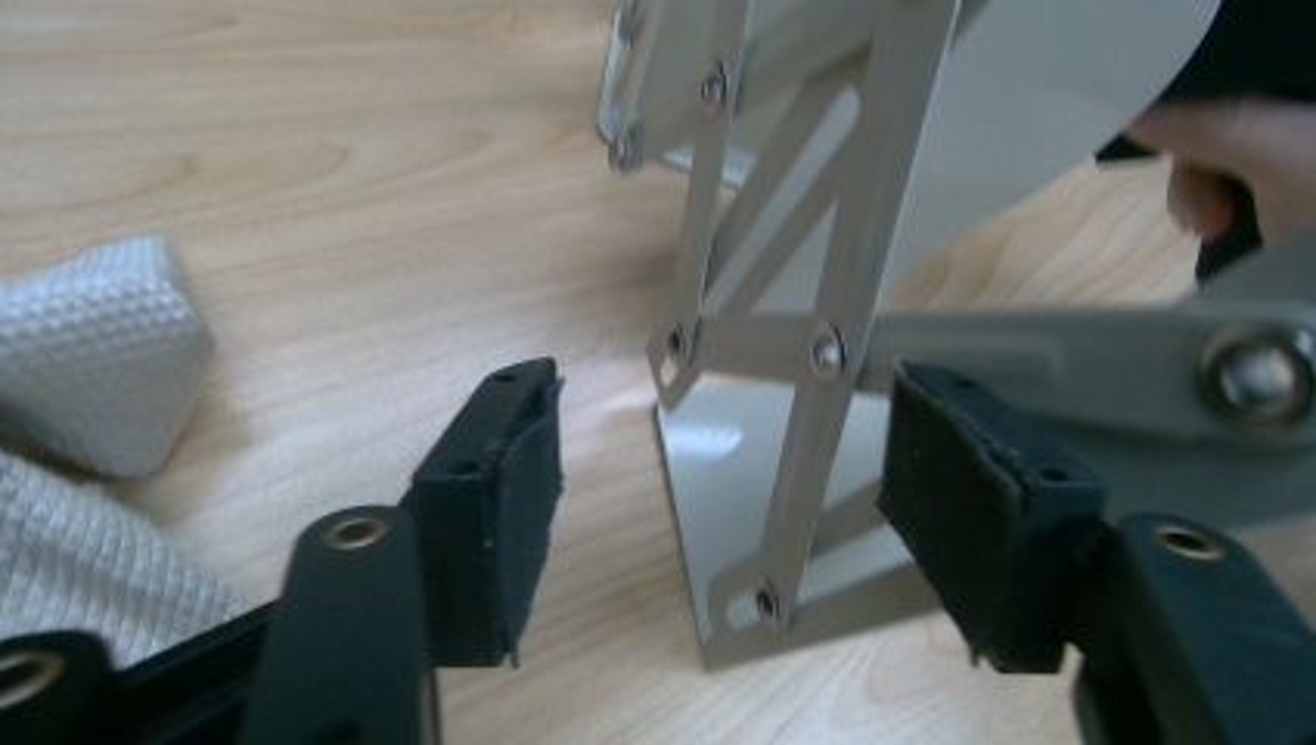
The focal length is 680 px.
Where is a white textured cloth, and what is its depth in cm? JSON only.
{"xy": [107, 346], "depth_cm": 12.8}
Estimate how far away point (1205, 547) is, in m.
0.065
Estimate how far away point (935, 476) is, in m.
0.084
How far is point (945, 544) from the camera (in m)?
0.082
